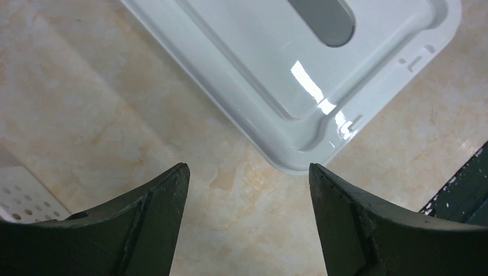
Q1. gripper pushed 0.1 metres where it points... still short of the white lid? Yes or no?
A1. No

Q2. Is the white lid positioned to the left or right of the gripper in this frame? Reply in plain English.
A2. Right, judging by the image.

